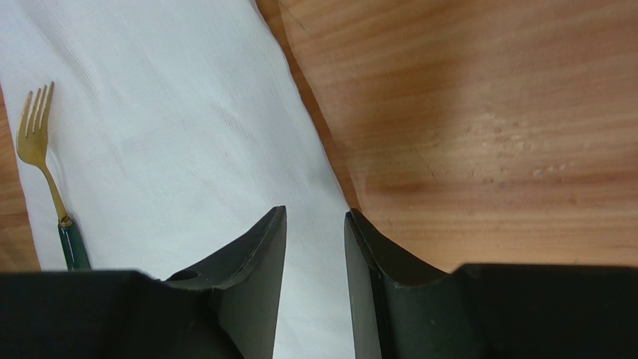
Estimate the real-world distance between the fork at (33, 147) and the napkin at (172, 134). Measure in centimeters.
12.1
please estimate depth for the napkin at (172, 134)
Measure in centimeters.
18.4
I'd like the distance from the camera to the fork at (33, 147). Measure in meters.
0.222
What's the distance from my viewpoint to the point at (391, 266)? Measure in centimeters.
8.0
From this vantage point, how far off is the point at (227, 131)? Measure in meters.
0.171
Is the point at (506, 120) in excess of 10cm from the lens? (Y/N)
Y
